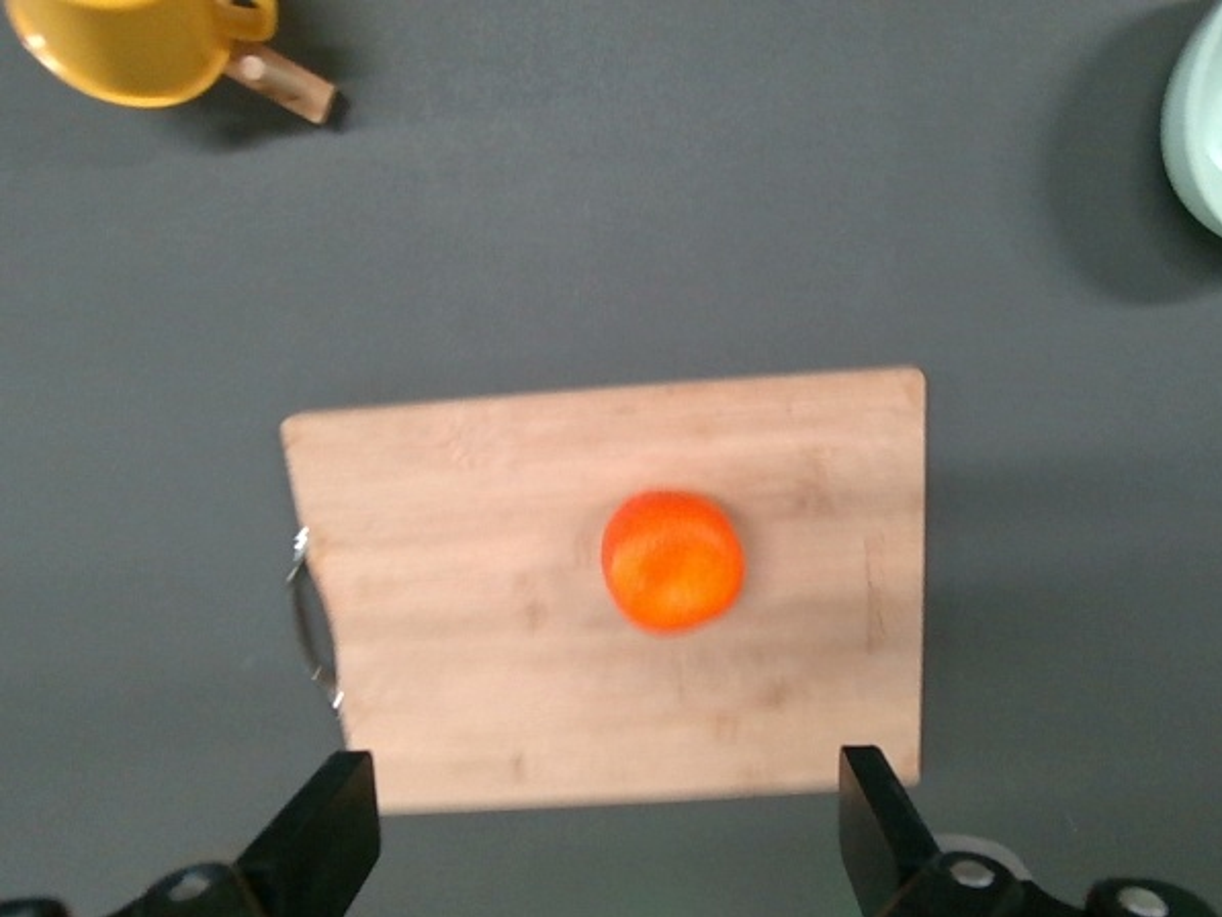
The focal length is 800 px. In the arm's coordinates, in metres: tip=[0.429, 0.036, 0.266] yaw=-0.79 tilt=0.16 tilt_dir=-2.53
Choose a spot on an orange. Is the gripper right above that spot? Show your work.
Orange: at (670, 551)
Spot straight below the gripper: (651, 517)
Error right in the image ≈ 0.009 m
Error up in the image ≈ -0.012 m
Image right, in the arm's axes = (cos(yaw), sin(yaw)) = (cos(-0.79), sin(-0.79)) = (0.704, -0.710)
Image up, in the arm's axes = (-sin(yaw), cos(yaw)) = (0.710, 0.704)
Move = error right × image right + error up × image up = 0.009 × (0.704, -0.710) + (-0.012) × (0.710, 0.704) = (-0.002, -0.015) m
Goal = tip + move = (0.429, 0.036) + (-0.002, -0.015) = (0.427, 0.021) m
Length of the move = √((-0.002)² + (-0.015)²) = 0.015 m
Lined up (within 0.02 m)? 0.015 < 0.02, so yes
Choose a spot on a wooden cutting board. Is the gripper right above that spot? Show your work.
Wooden cutting board: at (502, 690)
Spot straight below the gripper: (651, 517)
Error right in the image ≈ -0.089 m
Error up in the image ≈ -0.112 m
Image right, in the arm's axes = (cos(yaw), sin(yaw)) = (cos(-0.79), sin(-0.79)) = (0.704, -0.710)
Image up, in the arm's axes = (-sin(yaw), cos(yaw)) = (0.710, 0.704)
Move = error right × image right + error up × image up = -0.089 × (0.704, -0.710) + (-0.112) × (0.710, 0.704) = (-0.142, -0.016) m
Goal = tip + move = (0.429, 0.036) + (-0.142, -0.016) = (0.287, 0.020) m
Length of the move = √((-0.142)² + (-0.016)²) = 0.143 m
Lined up (within 0.02 m)? 0.143 ≥ 0.02, so no
